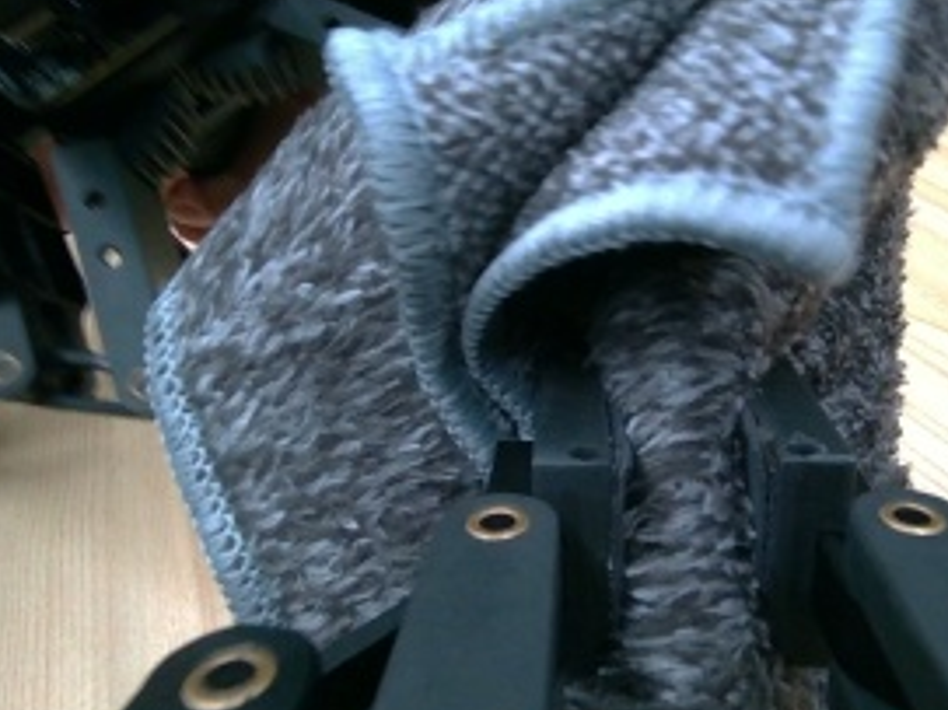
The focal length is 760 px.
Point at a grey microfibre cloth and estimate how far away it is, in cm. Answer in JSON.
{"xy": [592, 173], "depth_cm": 7.9}
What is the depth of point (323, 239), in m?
0.088
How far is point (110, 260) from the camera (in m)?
0.125
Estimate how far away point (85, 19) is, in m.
0.122
